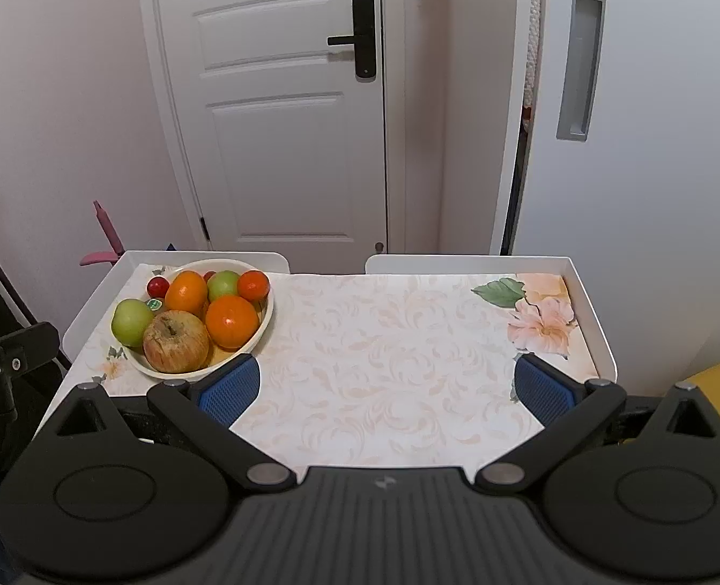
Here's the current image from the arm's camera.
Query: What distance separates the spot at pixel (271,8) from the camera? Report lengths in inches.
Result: About 38.6 inches.
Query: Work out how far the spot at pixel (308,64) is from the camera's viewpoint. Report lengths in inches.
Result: About 43.4 inches.
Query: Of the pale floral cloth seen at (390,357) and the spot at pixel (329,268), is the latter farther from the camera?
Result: Yes.
